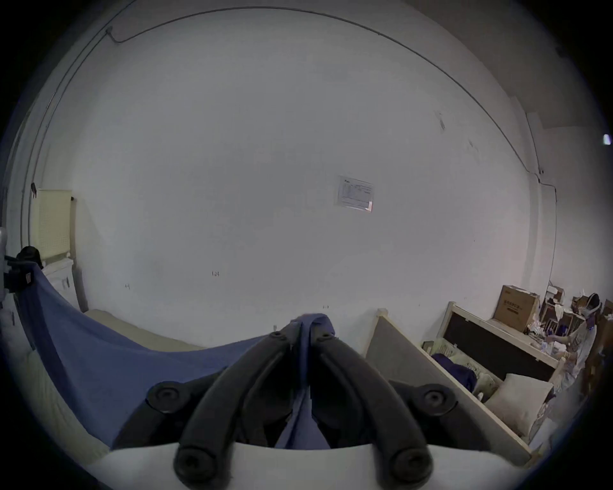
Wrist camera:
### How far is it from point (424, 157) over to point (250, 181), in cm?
My estimate is 112.2 cm.

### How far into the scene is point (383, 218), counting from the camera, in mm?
I'd say 974 mm.

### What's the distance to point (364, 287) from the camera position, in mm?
Close to 1006 mm.

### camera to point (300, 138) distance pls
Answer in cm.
Approximately 83.1 cm.

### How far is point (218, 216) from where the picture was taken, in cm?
Estimated at 81.1 cm.

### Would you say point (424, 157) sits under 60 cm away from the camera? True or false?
False

